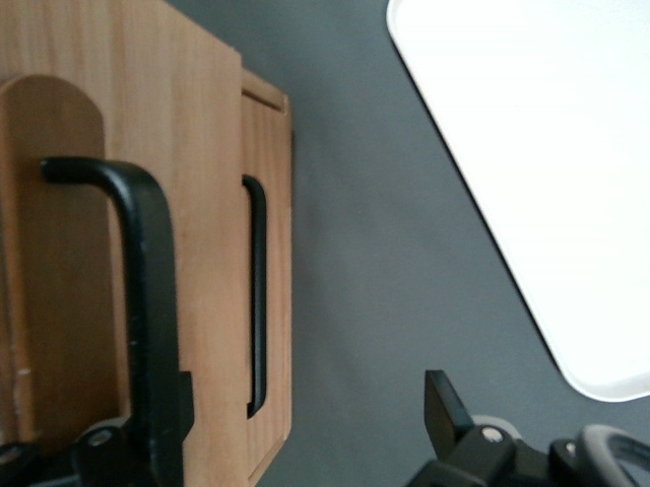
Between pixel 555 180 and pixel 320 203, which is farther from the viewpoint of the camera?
pixel 320 203

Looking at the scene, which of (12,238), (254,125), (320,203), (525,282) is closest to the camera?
(12,238)

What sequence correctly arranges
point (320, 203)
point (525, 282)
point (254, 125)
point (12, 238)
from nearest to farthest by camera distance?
point (12, 238), point (254, 125), point (525, 282), point (320, 203)

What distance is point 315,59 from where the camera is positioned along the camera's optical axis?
36.3 centimetres

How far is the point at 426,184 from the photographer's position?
1.137ft

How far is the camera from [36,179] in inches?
4.58

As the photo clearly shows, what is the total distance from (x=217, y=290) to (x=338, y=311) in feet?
0.656

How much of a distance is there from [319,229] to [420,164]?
113mm

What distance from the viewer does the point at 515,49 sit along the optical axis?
0.311 m

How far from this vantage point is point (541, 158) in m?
0.315

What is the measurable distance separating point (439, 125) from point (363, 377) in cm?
24.9

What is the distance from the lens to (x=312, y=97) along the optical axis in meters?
0.369

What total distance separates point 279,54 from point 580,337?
368mm

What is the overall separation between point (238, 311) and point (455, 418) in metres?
0.152

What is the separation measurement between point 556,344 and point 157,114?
0.341 metres

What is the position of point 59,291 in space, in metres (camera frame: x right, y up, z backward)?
(-0.086, -0.015, -0.124)

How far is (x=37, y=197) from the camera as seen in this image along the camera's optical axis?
0.117 meters

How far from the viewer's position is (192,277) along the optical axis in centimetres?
18.3

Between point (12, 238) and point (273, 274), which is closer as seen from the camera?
point (12, 238)

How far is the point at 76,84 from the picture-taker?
12.5cm

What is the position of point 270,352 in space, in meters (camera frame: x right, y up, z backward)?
(-0.052, -0.097, -0.348)

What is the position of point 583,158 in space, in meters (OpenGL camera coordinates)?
(0.201, 0.068, -0.306)

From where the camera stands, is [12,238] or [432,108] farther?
[432,108]
